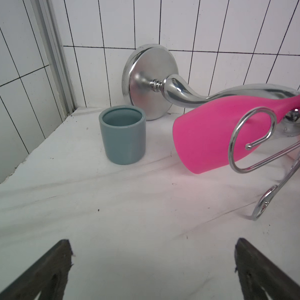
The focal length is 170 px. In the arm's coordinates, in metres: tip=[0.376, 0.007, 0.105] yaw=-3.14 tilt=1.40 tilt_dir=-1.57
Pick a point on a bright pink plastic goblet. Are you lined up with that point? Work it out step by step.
Bright pink plastic goblet: pixel (215, 132)
Where the gripper would land, going straight down: (143, 299)
Gap right in the image: about 0.074 m
Gap up in the image: about 0.108 m
Image right, in the arm's axes = (cos(yaw), sin(yaw)) = (cos(-3.14), sin(-3.14)) = (-1.000, -0.002)
Image up, in the arm's axes = (-sin(yaw), cos(yaw)) = (0.002, -1.000)
Move = gap right * image right + gap up * image up = 0.074 * (-1.000, -0.002) + 0.108 * (0.002, -1.000) = (-0.074, -0.108) m
New position = tip + move = (0.376, 0.007) + (-0.074, -0.108) = (0.302, -0.101) m
Length of the move = sqrt((-0.074)^2 + (-0.108)^2) = 0.131 m
Lined up (within 0.02 m)? 0.131 >= 0.02, so no
